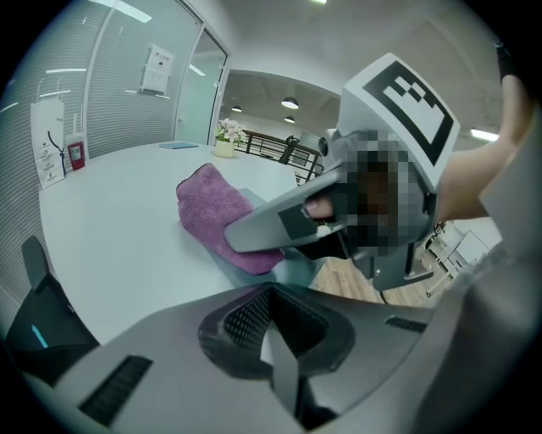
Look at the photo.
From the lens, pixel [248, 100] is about 150.5 inches away.
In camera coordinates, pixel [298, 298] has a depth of 2.5 inches.
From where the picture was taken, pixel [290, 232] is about 3.8 inches away.
